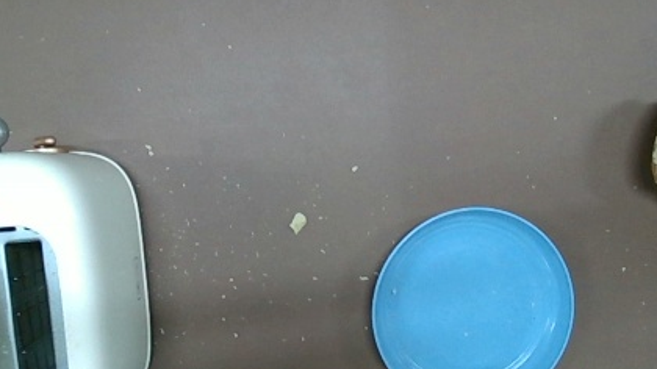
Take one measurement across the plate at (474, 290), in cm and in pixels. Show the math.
Physical size ≈ 19.5 cm
Edge pixels: (373, 310), (573, 310)
Apparent size = 573 - 373 = 200 px
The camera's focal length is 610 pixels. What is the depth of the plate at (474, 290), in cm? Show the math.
Distance from the camera = focal length × physical size / apparent size = 610 × 19.5 / 200 = 59.5 cm
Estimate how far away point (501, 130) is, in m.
0.593
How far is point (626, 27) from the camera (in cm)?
59.7
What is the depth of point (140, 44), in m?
0.564
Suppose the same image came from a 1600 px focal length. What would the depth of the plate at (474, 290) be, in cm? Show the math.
Distance from the camera = focal length × physical size / apparent size = 1600 × 19.5 / 200 = 156.0 cm
